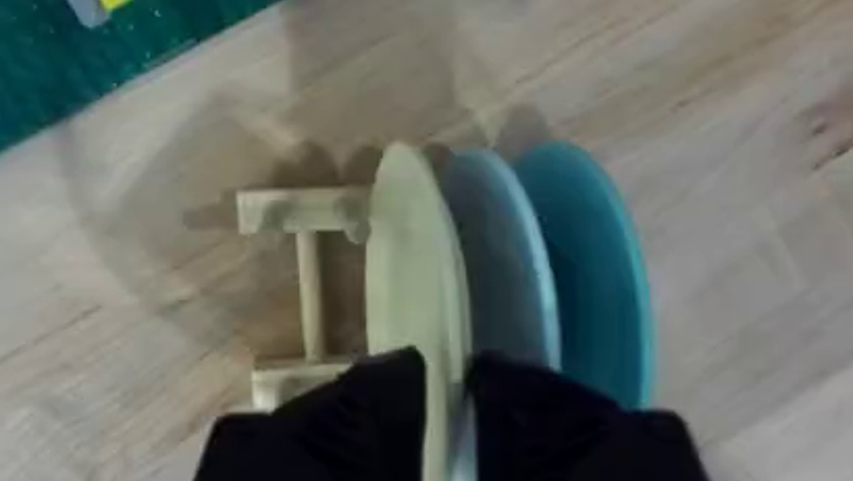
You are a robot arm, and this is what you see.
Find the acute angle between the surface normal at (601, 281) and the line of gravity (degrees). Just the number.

73

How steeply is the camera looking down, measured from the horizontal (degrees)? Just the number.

78

